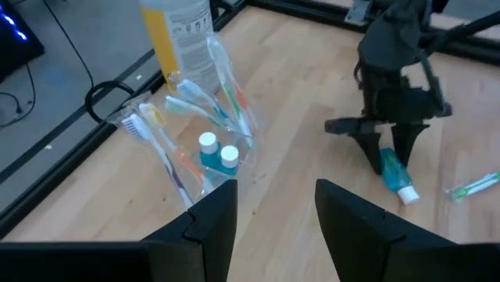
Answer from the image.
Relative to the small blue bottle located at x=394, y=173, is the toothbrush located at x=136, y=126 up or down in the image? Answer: Up.
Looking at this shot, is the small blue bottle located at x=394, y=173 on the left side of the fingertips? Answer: Nope.
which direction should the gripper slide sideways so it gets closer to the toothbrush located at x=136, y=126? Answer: Left.
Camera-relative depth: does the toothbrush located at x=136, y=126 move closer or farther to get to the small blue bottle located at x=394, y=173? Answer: Farther.
